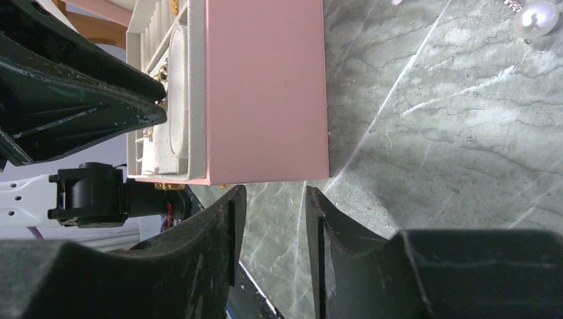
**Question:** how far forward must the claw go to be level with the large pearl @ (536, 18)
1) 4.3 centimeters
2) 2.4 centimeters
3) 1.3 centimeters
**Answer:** 3

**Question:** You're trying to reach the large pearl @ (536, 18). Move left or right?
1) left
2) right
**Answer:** 2

